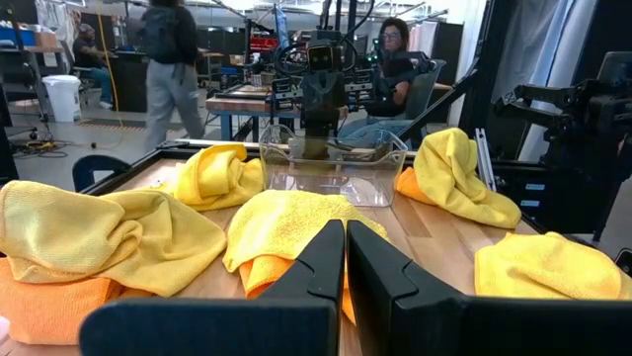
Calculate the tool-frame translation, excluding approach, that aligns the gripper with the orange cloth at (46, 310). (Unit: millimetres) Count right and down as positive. -236, 135
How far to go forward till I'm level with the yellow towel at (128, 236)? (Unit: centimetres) 19.4
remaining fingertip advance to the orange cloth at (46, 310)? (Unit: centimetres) 11.3
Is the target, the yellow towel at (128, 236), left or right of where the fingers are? left
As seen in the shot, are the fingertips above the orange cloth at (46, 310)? yes
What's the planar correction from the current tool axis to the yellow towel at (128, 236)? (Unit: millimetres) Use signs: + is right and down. -208, 112
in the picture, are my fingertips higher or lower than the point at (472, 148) lower
